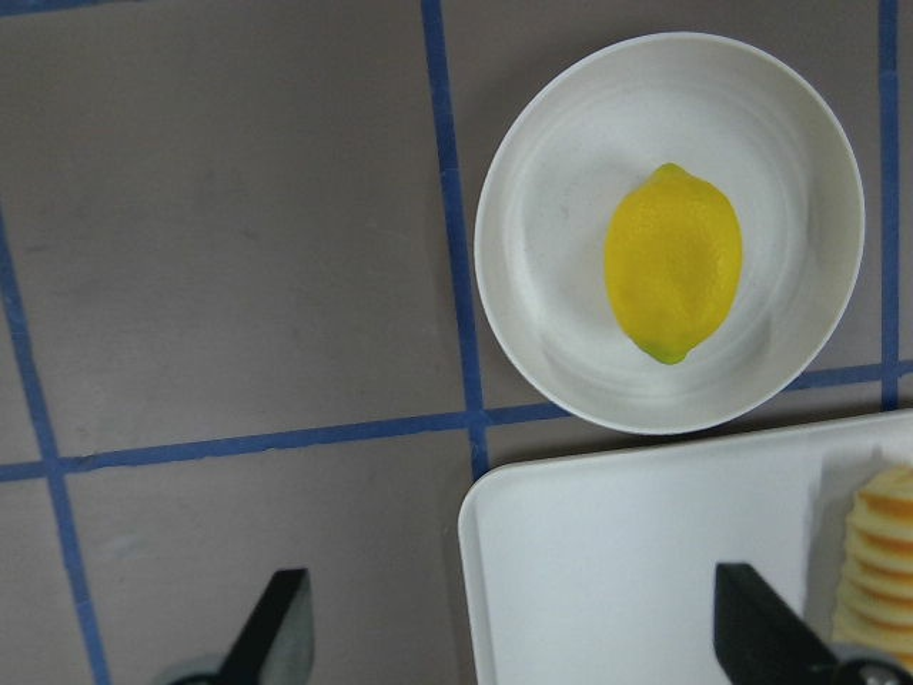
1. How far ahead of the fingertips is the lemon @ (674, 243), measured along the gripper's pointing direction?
14.8 centimeters
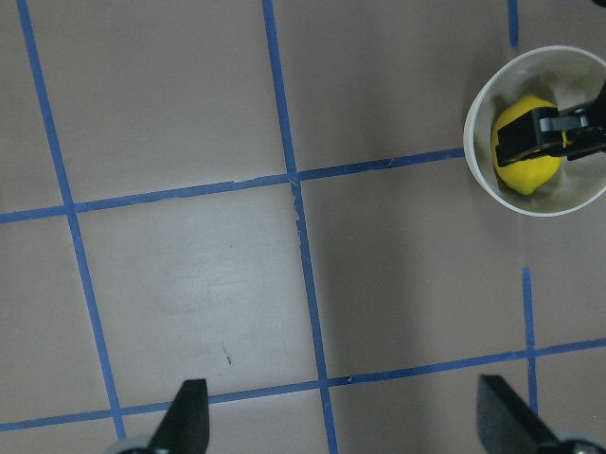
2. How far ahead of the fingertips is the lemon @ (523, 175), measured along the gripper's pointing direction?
26.7 centimeters
